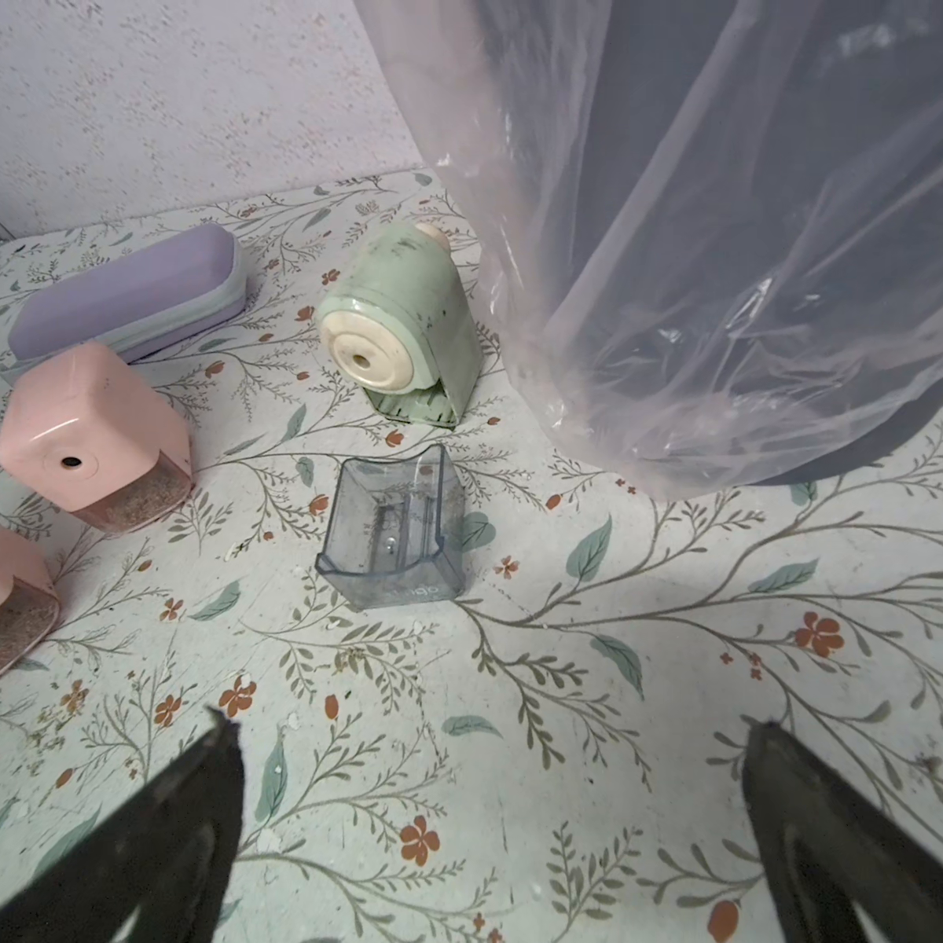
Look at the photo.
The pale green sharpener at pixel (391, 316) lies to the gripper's left.
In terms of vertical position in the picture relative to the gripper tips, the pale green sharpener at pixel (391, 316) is further up.
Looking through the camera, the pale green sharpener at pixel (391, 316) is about 23.4 cm away.
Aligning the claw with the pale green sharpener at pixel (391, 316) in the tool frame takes 4.9 cm to the left and 3.8 cm up.
